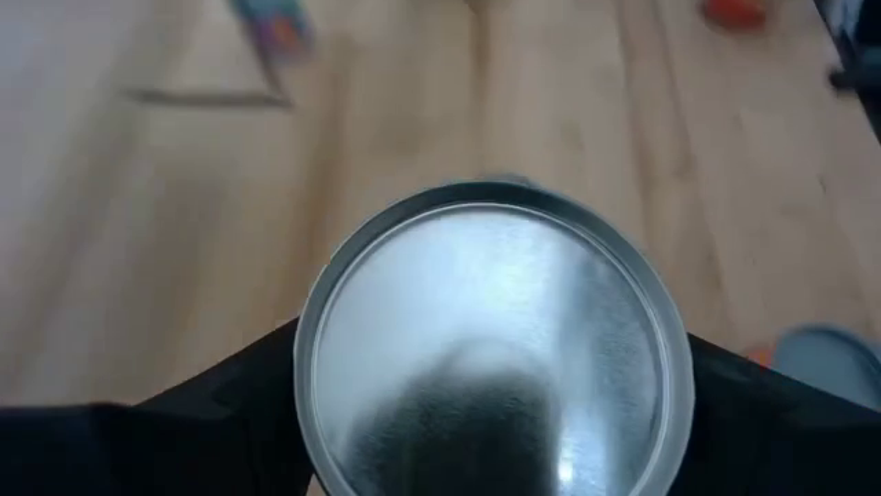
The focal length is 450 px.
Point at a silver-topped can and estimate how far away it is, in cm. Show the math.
Pixel: (490, 350)
Endpoints: (296, 338), (687, 338)
Span in the image = 687 - 296 = 391 px
True span ≈ 6.8 cm
Depth = focal length * true span / span in the image = 450 * 6.8 / 391 = 7.8 cm
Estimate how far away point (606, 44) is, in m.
0.437
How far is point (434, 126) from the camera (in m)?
0.404
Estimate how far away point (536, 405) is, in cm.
8.2
